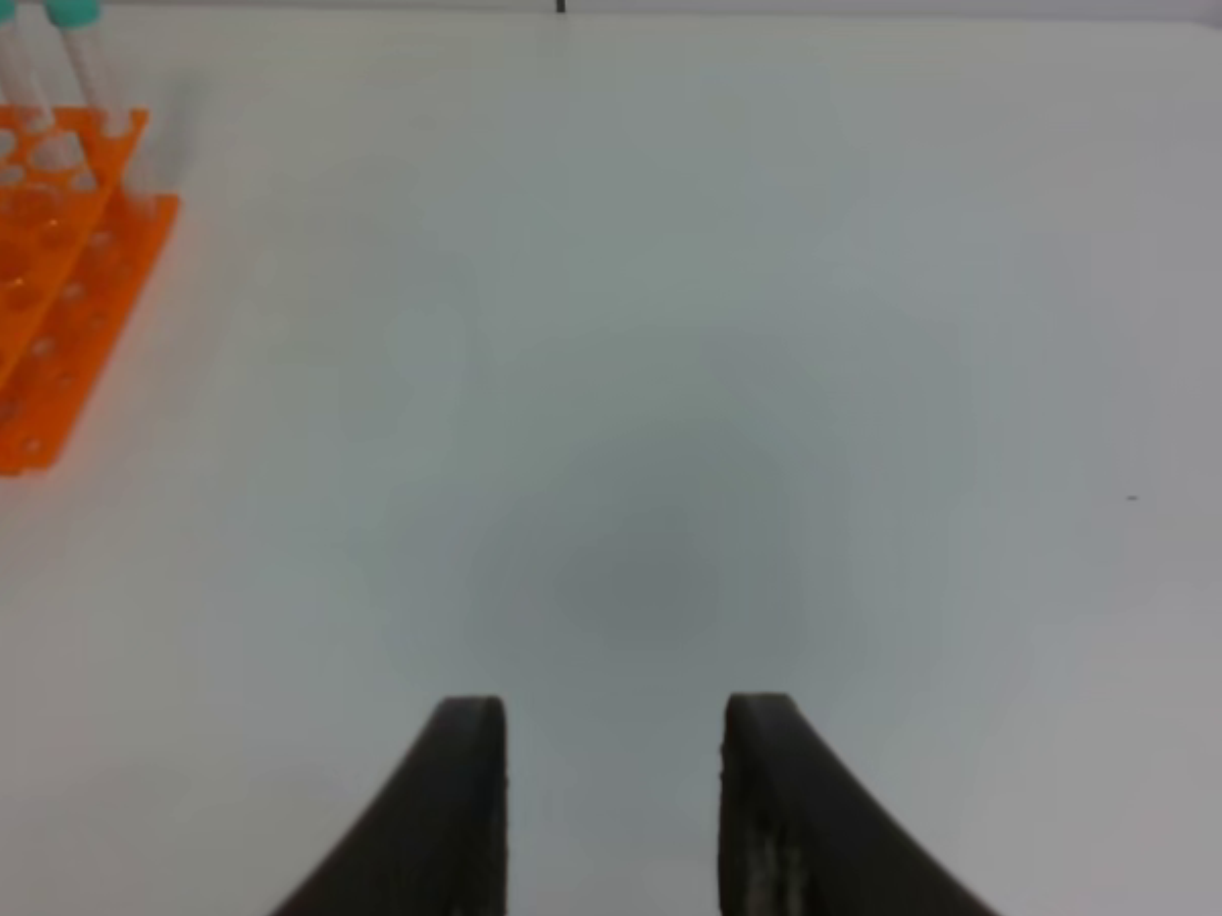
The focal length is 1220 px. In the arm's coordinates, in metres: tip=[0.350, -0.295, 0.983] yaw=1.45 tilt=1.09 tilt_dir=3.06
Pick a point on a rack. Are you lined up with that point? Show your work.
Rack: pixel (11, 262)
Going straight down, the gripper lands: below the image
Gap right in the image ≈ -0.216 m
Gap up in the image ≈ 0.296 m
Image right, in the arm's axes = (cos(yaw), sin(yaw)) = (cos(1.45), sin(1.45)) = (0.121, 0.993)
Image up, in the arm's axes = (-sin(yaw), cos(yaw)) = (-0.993, 0.121)
Move = gap right · image right + gap up · image up = -0.216 · (0.121, 0.993) + 0.296 · (-0.993, 0.121) = (-0.320, -0.179) m
Target = tip + move = (0.350, -0.295) + (-0.320, -0.179) = (0.030, -0.474) m
Length of the move = √((-0.320)² + (-0.179)²) = 0.367 m
Lined up (within 0.02 m)? 0.367 ≥ 0.02, so no
